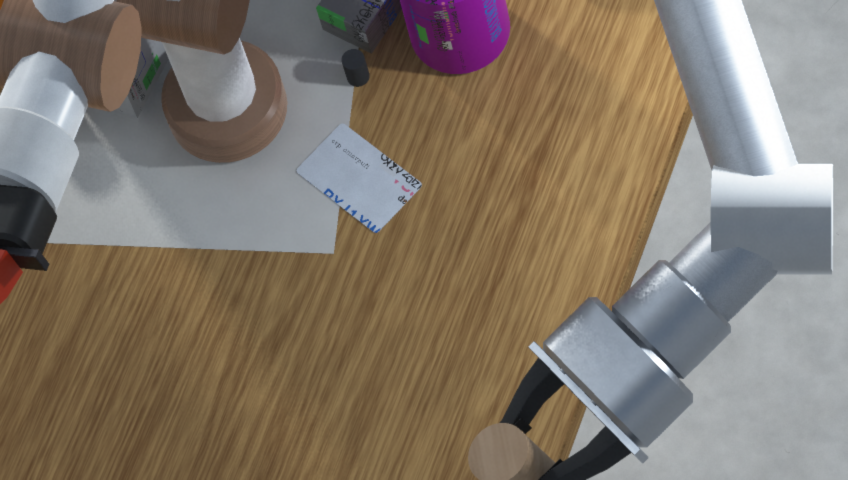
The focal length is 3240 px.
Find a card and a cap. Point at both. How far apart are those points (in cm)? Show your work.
Card: pixel (359, 178), depth ≈ 249.2 cm
Cap: pixel (355, 67), depth ≈ 250.2 cm
Offset across the image ≈ 8.6 cm
Depth offset = 250.2 - 249.2 = 1.0 cm
Straight-line distance = √(offset across the image² + depth offset²) = √(8.6² + 1.0²) = 8.7 cm
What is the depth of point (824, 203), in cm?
212.5
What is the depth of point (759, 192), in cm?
213.5
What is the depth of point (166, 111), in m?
2.501
